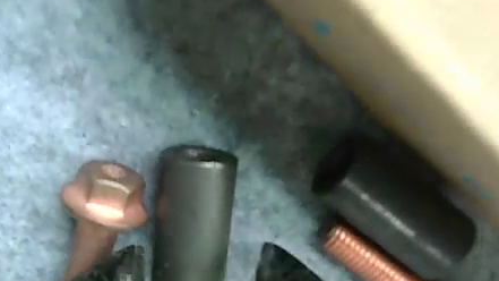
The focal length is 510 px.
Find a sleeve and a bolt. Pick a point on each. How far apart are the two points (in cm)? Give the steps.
Sleeve: at (194, 214), depth: about 11.0 cm
Bolt: at (102, 199), depth: about 11.0 cm
Gap in the image plane: about 2.0 cm
Depth gap = 11.0 - 11.0 = 0.0 cm
Straight-line distance = sqrt(gap in the image plane^2 + depth gap^2) = sqrt(2.0^2 + 0.0^2) = 2.0 cm
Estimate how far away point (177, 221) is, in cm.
11.1
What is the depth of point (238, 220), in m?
0.126
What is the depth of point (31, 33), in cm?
11.4
